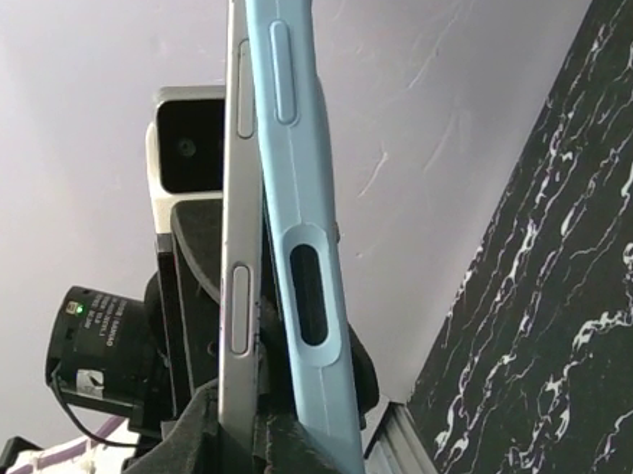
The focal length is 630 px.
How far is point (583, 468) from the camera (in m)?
0.47
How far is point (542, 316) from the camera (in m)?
0.57
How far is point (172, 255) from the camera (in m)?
0.26
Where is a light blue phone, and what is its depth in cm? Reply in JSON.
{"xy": [293, 123], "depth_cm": 11.6}
